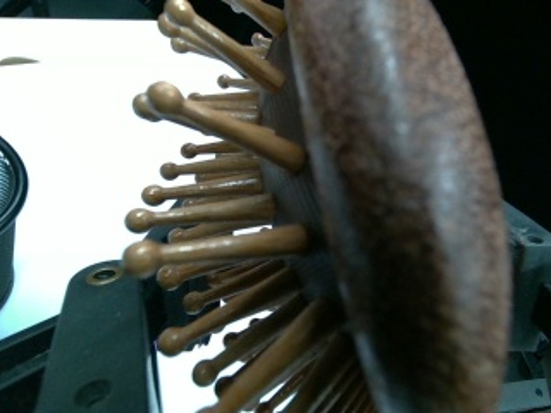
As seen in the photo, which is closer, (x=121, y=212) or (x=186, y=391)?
(x=186, y=391)

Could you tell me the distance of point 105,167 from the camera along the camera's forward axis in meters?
0.343

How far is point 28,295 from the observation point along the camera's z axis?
255 mm

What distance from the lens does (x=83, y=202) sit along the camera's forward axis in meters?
0.313

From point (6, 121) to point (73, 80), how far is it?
0.086 meters

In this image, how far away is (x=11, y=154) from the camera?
0.199 meters

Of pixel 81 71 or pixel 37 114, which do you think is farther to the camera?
pixel 81 71

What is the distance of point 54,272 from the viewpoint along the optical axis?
270 mm

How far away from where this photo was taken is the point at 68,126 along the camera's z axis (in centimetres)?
35.1

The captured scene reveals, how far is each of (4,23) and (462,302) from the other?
51.8 centimetres

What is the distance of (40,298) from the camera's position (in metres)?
0.257

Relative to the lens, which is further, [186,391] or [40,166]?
[40,166]

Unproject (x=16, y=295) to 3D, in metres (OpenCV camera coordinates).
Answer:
(-0.163, 0.056, 0.252)

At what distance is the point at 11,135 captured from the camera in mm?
319

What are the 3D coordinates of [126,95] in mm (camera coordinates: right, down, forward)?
(-156, -118, 411)

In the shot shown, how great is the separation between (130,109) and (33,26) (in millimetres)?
149

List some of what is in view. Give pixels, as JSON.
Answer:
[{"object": "wooden bristles", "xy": [205, 214]}]

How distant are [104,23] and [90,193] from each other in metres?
0.296
